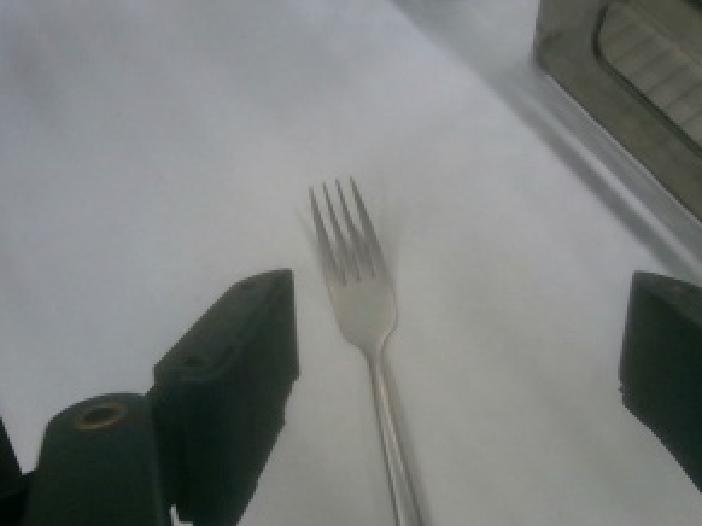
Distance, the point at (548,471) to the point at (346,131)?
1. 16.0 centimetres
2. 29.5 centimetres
1

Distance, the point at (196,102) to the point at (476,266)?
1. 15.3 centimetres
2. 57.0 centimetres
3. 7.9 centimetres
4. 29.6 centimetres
1

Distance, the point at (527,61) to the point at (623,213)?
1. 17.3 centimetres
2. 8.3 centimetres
2

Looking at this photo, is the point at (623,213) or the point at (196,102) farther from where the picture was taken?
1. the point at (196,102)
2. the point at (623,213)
1

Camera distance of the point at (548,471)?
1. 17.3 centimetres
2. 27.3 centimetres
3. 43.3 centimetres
1

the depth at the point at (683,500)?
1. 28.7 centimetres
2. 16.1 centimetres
2

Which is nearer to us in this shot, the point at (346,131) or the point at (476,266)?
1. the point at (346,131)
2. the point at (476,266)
2

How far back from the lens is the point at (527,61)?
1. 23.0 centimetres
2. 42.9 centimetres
1

